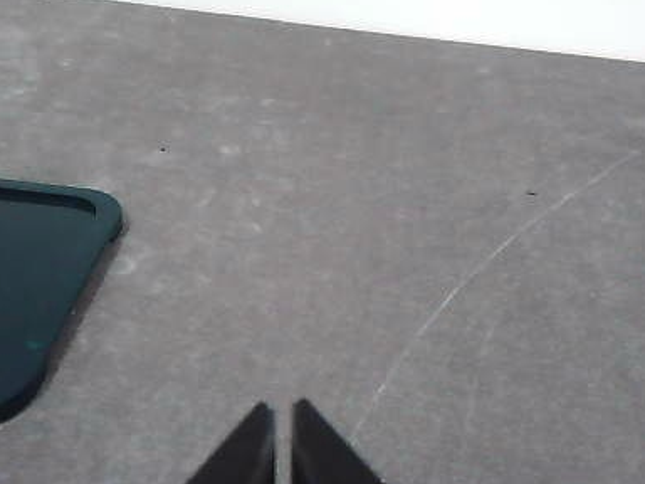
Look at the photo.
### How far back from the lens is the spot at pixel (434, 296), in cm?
The depth is 36.3 centimeters.

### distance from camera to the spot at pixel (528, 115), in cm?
Looks like 57.8 centimeters.

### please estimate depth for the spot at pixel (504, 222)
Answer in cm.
43.3 centimeters.

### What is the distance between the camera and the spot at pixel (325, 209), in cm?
The depth is 42.1 centimeters.

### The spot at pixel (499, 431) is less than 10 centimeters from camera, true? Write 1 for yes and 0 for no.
0

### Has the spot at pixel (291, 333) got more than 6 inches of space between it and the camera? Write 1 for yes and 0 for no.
1

